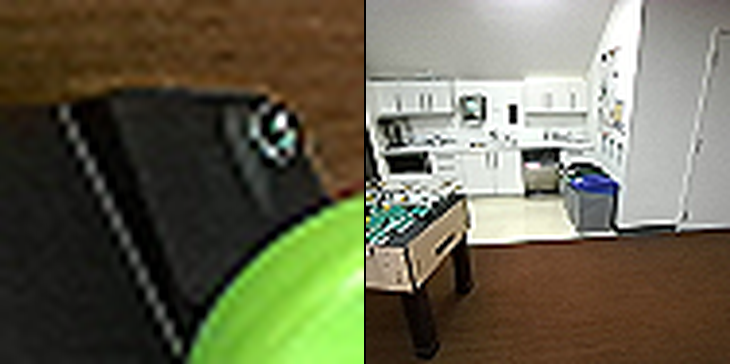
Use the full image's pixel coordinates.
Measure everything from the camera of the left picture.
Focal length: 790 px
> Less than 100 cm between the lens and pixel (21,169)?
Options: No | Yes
Yes
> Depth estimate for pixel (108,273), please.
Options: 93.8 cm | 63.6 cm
63.6 cm
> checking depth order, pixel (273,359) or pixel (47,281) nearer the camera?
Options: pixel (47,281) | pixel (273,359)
pixel (273,359)
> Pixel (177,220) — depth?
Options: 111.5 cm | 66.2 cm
66.2 cm
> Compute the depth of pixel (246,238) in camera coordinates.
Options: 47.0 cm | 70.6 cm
70.6 cm
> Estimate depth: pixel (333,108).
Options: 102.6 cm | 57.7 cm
102.6 cm
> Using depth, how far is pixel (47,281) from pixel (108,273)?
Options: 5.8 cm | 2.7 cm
5.8 cm
